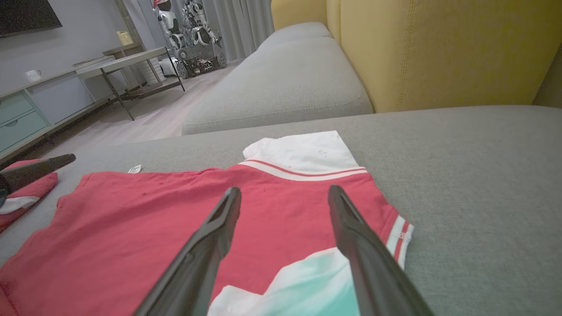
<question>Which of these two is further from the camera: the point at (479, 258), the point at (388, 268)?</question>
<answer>Given the point at (479, 258) and the point at (388, 268), the farther one from the lens is the point at (479, 258).</answer>
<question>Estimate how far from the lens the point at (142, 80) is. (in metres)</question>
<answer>Along the camera's viewing axis, the point at (142, 80) is 2.985 m out.</answer>
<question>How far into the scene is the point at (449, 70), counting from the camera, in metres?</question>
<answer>The point at (449, 70) appears at a camera distance of 0.404 m.</answer>
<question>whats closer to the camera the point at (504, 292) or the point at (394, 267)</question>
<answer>Between the point at (504, 292) and the point at (394, 267), the lens is nearest to the point at (394, 267).</answer>
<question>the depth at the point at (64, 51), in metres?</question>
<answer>The camera is separated from the point at (64, 51) by 2.083 m.</answer>
